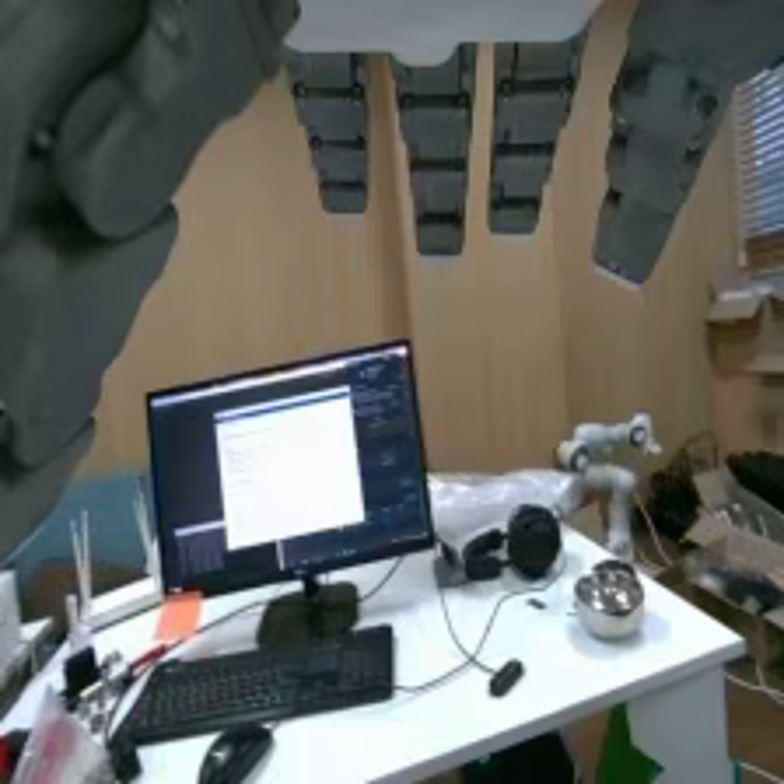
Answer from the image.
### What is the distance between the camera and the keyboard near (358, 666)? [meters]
0.797 meters

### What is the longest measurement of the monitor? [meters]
0.537 meters

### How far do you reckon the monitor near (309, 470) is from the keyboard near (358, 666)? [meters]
0.305 meters

